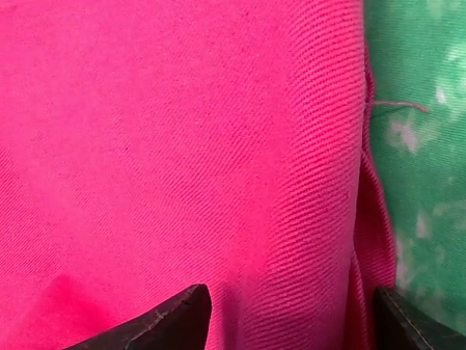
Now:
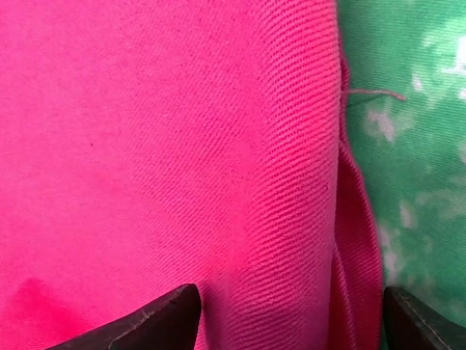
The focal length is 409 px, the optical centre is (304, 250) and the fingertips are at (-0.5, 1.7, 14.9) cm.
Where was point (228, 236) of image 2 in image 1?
[250, 240]
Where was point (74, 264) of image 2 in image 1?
[104, 262]
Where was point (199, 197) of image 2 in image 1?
[225, 202]
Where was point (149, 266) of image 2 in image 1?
[175, 267]
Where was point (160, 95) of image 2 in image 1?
[192, 103]
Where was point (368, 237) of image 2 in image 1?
[383, 246]
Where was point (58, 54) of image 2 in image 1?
[100, 63]
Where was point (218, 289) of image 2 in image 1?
[236, 291]
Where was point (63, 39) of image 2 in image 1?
[106, 50]
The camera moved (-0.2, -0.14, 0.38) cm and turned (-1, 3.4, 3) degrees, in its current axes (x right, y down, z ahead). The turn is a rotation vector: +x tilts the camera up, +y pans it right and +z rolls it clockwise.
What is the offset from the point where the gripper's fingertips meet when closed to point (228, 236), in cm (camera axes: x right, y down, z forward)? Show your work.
Match in image 1: (250, 240)
Lens distortion: small
Corrected for the turn = (250, 240) rotated by (1, -3.4, -3) degrees = (224, 236)
Disparity in x = 224 - 228 = -4 px, too small to triangulate
Estimated depth ~ 12.8 cm
Right of the camera = (x - centre x) * depth / focal length = (228 - 304) * 12.8 / 409 = -2.4 cm
Down from the camera = (y - centre y) * depth / focal length = (236 - 250) * 12.8 / 409 = -0.4 cm
Offset = (right, down, depth) - fingertips = (-2.4, -0.4, 12.8) - (-0.5, 1.7, 14.9) = (-1.9, -2.1, -2.1) cm
Between the fingers? no
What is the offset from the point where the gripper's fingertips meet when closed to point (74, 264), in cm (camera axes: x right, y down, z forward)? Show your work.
Match in image 1: (104, 262)
Lens distortion: small
Corrected for the turn = (104, 262) rotated by (1, -3.4, -3) degrees = (74, 267)
Disparity in y = 267 - 264 = 3 px, too small to triangulate
Estimated depth ~ 21.4 cm
Right of the camera ~ -12.2 cm
Down from the camera ~ 0.8 cm
Offset = (right, down, depth) - fingertips = (-12.2, 0.8, 21.4) - (-0.5, 1.7, 14.9) = (-11.7, -0.9, 6.5) cm
Between the fingers? no
